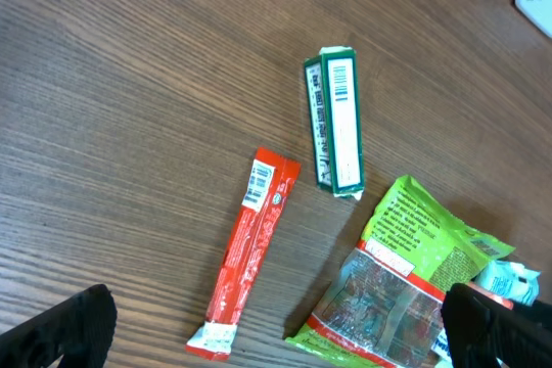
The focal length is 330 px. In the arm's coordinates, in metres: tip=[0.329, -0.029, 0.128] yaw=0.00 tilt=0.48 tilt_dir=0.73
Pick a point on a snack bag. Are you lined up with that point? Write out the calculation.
Snack bag: at (372, 327)
Where the gripper would land: (204, 205)
Offset right in the image ≈ 0.129 m
Offset up in the image ≈ -0.107 m
Image right, in the arm's axes = (cos(yaw), sin(yaw)) = (cos(0.00), sin(0.00)) = (1.000, 0.000)
Image up, in the arm's axes = (-sin(yaw), cos(yaw)) = (0.000, 1.000)
Move = offset right * image right + offset up * image up = 0.129 * (1.000, 0.000) + (-0.107) * (0.000, 1.000) = (0.129, -0.107) m
New position = tip + move = (0.329, -0.029) + (0.129, -0.107) = (0.458, -0.136) m
Length of the move = sqrt(0.129^2 + (-0.107)^2) = 0.168 m
Lined up (within 0.02 m)? 0.168 >= 0.02, so no
